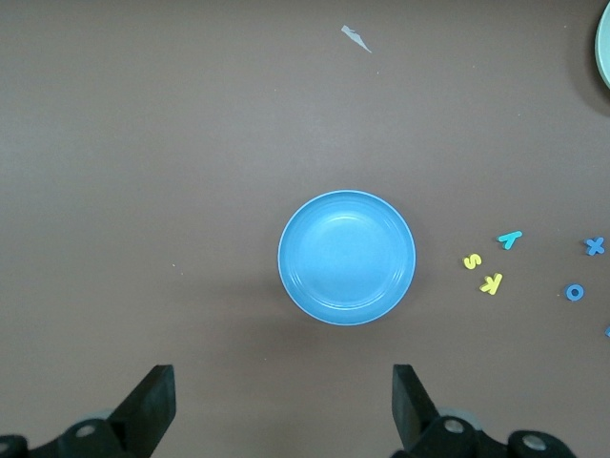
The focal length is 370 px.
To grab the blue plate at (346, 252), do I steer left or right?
Right.
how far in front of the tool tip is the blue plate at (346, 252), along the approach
Approximately 386mm.
